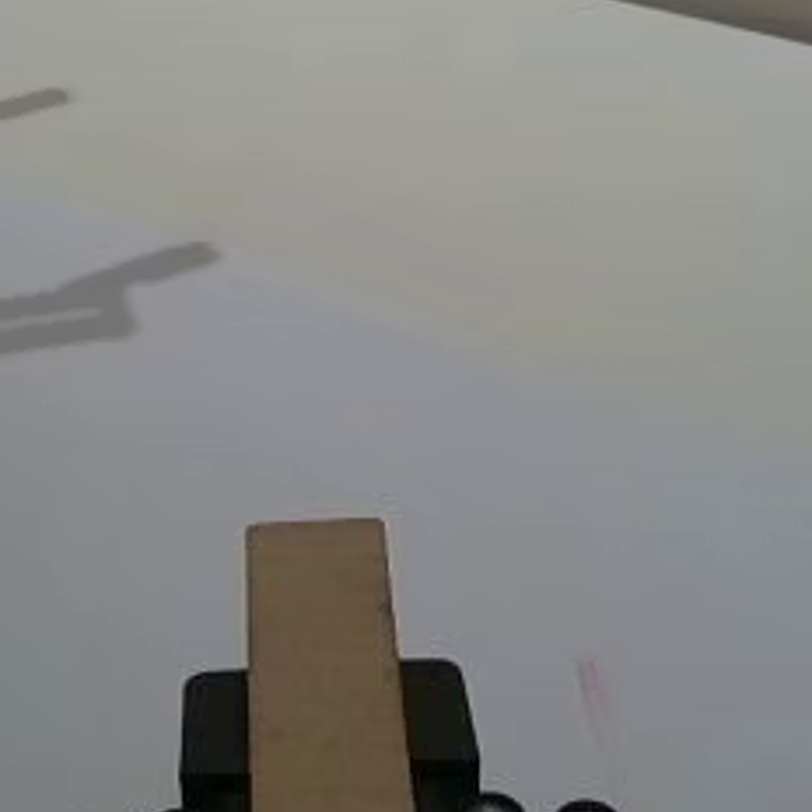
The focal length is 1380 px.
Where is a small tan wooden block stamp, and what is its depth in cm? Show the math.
Pixel: (327, 719)
Edges: (245, 749), (410, 742)
Size in the image = √((410 − 245)² + (749 − 742)²) = 165 px
True size ≈ 1.9 cm
Distance from the camera = focal length × true size / size in the image = 1380 × 1.9 / 165 = 15.9 cm
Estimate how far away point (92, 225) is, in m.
0.354
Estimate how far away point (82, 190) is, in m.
0.366
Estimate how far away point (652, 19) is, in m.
0.432
